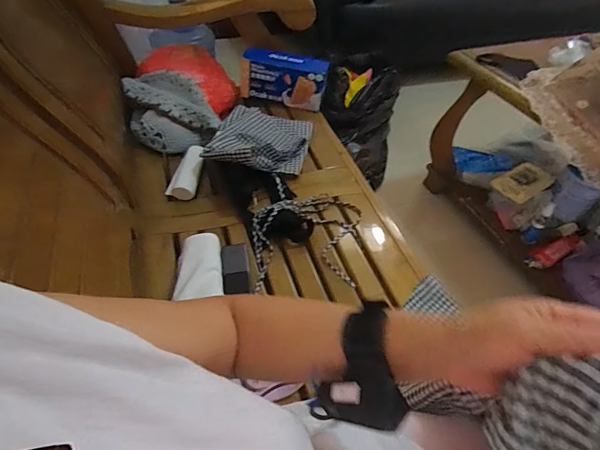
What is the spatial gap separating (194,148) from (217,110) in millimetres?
205

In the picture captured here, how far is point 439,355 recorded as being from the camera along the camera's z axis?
0.969 ft

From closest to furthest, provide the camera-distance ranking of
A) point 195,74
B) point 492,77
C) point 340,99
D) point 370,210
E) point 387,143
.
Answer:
point 370,210 < point 492,77 < point 195,74 < point 340,99 < point 387,143

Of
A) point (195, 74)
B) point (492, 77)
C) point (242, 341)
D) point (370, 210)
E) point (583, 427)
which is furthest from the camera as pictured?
point (195, 74)

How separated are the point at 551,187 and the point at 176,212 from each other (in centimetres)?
108.0

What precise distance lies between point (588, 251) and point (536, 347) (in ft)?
3.110

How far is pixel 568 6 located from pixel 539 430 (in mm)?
2191

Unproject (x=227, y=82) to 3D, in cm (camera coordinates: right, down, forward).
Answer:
(-21.9, -43.3, 121.3)

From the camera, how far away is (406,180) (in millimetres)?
1504

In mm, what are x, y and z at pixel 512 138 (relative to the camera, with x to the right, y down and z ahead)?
(727, -297, 1372)

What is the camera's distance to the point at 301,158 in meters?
1.023

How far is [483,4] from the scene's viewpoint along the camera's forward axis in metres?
1.625

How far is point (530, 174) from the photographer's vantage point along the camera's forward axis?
117.4cm

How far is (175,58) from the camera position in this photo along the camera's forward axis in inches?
45.14

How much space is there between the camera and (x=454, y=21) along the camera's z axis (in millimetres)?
1622

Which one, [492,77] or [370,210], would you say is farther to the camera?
[492,77]

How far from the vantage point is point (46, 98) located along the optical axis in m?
0.691

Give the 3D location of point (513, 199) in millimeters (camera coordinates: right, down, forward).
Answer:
(632, -77, 1183)

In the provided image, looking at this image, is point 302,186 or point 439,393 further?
point 302,186

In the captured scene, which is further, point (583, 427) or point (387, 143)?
point (387, 143)

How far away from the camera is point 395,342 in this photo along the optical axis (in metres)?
0.312

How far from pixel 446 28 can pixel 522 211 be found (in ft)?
2.922

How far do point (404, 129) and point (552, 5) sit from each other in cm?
90.1
